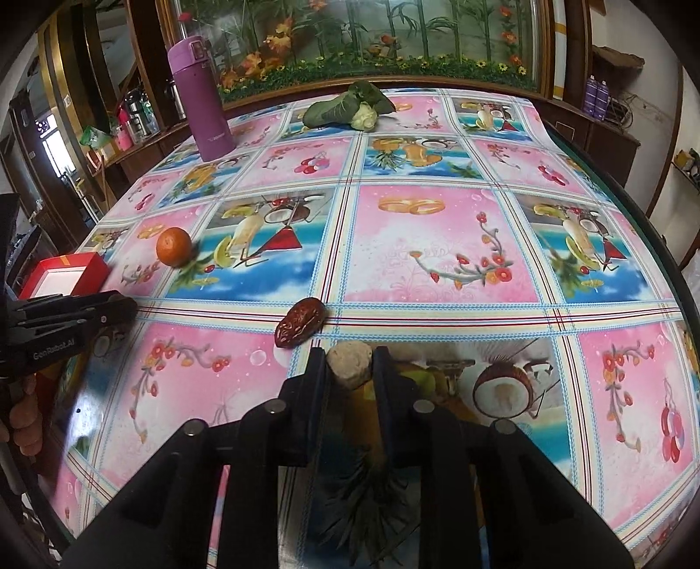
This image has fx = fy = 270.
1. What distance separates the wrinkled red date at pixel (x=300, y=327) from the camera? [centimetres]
13.6 cm.
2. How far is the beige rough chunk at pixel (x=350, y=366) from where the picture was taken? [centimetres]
11.8 cm.
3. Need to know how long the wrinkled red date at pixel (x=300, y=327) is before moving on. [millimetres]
34 mm.
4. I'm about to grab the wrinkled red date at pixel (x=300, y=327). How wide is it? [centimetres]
1.8 cm.
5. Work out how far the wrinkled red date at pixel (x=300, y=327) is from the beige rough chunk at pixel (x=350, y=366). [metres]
0.035 m.
